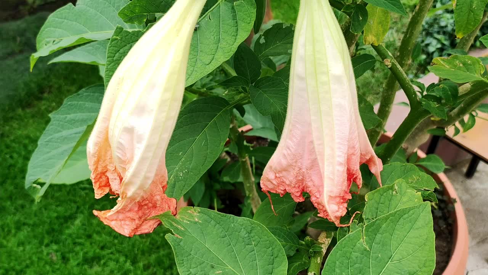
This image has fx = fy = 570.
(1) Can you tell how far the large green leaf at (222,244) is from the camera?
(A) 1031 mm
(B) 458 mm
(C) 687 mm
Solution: (C)
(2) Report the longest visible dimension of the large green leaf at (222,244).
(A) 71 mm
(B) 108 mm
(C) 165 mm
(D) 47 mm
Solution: (C)
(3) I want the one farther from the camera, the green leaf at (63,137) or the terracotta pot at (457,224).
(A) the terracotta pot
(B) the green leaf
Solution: (A)
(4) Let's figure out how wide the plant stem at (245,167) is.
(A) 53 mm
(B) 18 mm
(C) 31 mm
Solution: (B)
